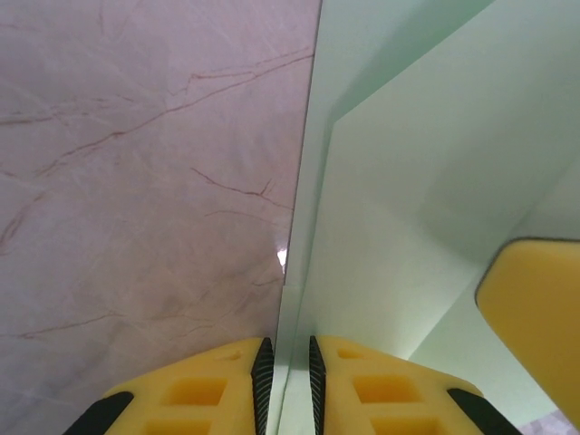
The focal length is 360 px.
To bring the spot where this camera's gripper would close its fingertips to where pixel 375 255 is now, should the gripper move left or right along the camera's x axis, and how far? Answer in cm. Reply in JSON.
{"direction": "right", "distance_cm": 2.4}

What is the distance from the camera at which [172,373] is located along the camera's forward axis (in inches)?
2.74

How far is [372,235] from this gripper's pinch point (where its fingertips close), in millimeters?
38

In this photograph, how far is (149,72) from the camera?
6.1 cm

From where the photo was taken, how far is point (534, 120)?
119 mm

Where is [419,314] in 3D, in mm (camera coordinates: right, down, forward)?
(44, 31, 115)

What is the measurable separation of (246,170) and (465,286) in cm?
9.1

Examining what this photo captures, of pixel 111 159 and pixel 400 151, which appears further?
pixel 400 151

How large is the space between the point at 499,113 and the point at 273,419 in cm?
11.4

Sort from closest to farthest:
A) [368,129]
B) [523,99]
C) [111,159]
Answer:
1. [111,159]
2. [368,129]
3. [523,99]

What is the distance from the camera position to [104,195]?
0.209 ft

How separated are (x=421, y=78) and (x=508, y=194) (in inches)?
2.45

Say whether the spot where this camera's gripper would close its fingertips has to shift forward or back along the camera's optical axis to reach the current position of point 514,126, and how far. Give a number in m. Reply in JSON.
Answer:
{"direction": "forward", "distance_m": 0.022}

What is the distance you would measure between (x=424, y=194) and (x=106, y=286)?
0.084 metres

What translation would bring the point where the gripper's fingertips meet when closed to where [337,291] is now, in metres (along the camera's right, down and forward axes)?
(0.013, -0.016, 0.003)

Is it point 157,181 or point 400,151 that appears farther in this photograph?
point 400,151

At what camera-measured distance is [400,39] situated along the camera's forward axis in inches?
3.22

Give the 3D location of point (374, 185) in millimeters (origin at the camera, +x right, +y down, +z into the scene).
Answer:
(23, -9, 91)

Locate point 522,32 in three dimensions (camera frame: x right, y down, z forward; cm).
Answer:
(7.0, -5.5, 10.3)

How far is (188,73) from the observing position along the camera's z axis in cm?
6.5

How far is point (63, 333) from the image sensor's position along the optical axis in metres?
0.067

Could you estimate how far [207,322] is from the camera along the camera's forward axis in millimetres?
82

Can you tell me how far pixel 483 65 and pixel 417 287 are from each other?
0.067 meters

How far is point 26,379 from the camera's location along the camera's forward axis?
67 millimetres

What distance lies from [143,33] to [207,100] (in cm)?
1.5

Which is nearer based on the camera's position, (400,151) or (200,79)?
(200,79)

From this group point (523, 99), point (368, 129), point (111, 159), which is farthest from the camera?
point (523, 99)
